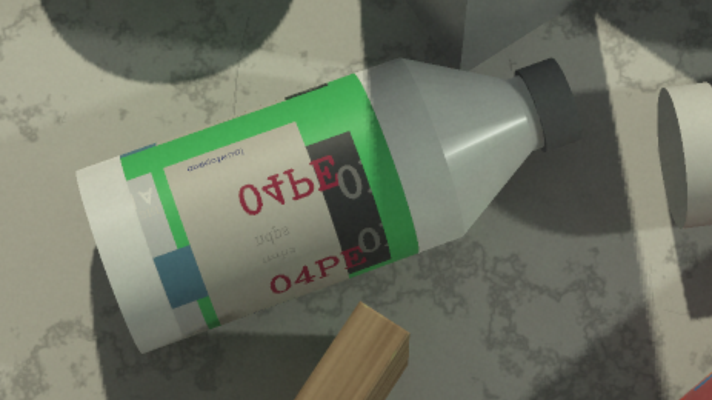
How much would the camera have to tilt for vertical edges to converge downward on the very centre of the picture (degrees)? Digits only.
14
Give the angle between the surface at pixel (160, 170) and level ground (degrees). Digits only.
30
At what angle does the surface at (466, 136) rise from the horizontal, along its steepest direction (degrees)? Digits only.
34
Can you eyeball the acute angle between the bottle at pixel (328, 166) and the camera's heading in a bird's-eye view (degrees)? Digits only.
75
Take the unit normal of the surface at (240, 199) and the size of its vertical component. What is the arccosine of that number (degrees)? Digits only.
6
